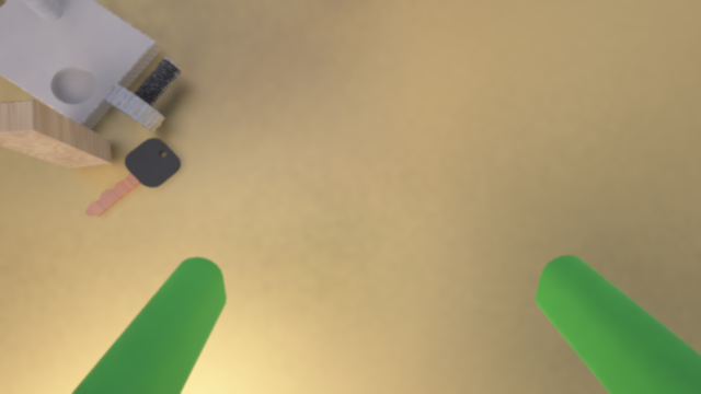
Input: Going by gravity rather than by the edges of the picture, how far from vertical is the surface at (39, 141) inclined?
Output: 0 degrees
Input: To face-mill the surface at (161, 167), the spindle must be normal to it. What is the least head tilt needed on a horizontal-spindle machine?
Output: 90 degrees
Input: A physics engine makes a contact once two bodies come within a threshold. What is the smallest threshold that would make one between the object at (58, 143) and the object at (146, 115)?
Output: 17 millimetres
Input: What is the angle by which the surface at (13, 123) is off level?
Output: 0 degrees
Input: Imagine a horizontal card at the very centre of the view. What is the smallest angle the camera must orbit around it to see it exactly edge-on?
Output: 78 degrees
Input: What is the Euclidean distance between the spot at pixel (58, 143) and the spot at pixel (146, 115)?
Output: 41 millimetres
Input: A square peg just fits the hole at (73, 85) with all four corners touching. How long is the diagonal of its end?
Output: 23 millimetres
